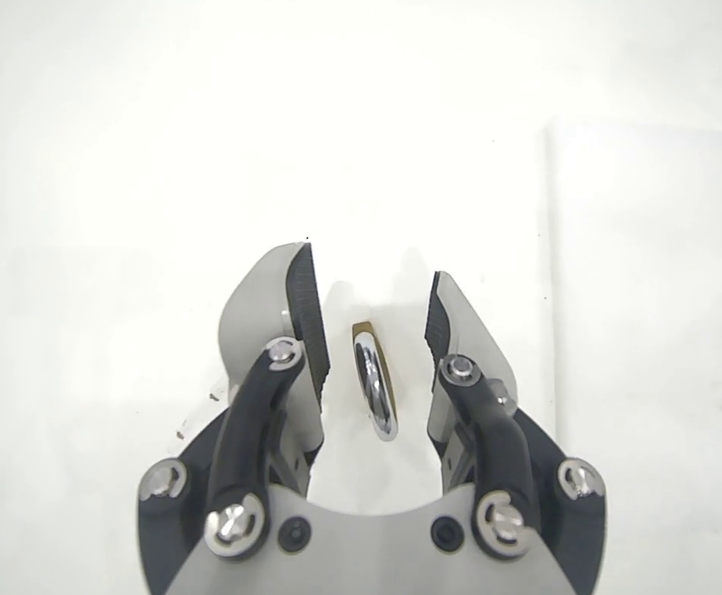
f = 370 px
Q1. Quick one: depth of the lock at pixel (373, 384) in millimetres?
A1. 144

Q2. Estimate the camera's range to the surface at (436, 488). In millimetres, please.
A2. 172

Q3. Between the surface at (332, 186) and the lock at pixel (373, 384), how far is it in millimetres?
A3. 99

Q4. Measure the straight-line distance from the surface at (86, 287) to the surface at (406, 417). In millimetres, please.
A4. 172

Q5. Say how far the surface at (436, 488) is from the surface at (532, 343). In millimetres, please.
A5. 83

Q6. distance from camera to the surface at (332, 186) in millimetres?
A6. 181

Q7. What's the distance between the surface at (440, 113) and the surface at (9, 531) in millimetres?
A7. 308

